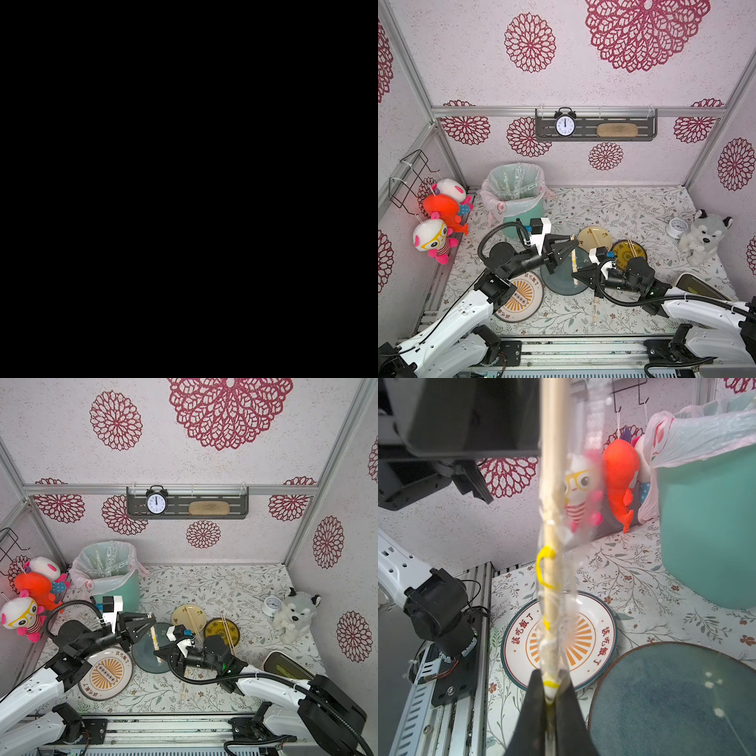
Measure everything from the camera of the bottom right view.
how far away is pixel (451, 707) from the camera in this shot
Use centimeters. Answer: 31.9 centimeters.
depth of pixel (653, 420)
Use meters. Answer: 0.331 meters.
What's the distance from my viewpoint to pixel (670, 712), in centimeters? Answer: 25.8 centimeters.
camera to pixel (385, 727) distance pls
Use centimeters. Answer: 31.1 centimeters.
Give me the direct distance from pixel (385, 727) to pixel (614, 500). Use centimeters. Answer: 66.0 centimeters.
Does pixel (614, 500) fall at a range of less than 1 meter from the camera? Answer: Yes.
